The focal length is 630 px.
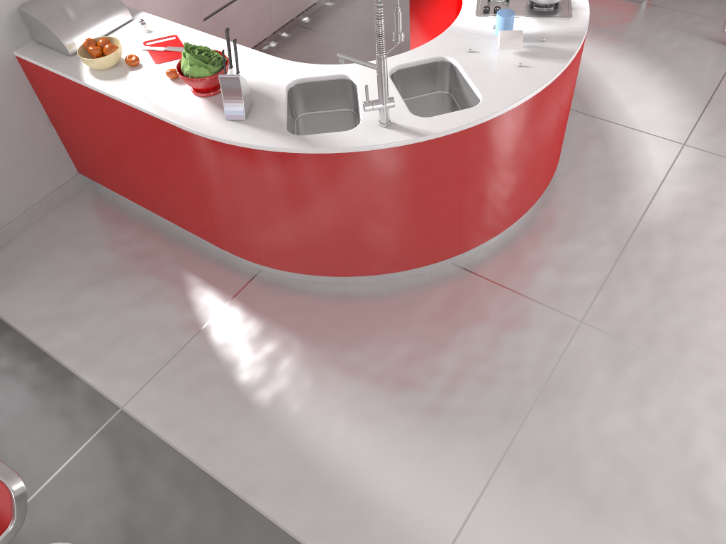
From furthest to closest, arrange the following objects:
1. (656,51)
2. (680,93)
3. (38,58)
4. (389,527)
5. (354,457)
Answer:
(656,51)
(680,93)
(38,58)
(354,457)
(389,527)

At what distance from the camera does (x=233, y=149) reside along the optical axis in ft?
8.49

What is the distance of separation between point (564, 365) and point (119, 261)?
2327 mm

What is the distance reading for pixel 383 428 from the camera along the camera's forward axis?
2.64 meters

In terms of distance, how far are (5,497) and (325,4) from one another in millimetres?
4396

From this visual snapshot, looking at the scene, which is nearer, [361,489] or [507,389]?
[361,489]

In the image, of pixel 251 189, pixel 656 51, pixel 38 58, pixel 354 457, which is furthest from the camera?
pixel 656 51

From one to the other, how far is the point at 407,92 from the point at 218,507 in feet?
6.51

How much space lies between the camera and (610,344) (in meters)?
2.83

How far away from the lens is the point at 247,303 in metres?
3.13

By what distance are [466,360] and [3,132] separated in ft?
8.63

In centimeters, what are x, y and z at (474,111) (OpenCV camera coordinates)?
(46, -66, 256)

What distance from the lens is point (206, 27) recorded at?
4104mm

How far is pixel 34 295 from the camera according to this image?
326 cm

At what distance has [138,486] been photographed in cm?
255

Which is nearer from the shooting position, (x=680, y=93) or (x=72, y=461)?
(x=72, y=461)

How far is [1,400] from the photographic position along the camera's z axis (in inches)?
113

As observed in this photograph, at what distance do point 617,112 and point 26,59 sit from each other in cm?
334

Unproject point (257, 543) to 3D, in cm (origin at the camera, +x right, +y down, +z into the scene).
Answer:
(-40, 103, 237)

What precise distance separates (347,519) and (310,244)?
1.20 m

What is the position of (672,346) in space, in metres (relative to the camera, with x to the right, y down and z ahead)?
(1.38, 0.33, 2.80)

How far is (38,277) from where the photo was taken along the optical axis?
334 cm

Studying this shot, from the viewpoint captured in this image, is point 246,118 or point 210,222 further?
point 210,222
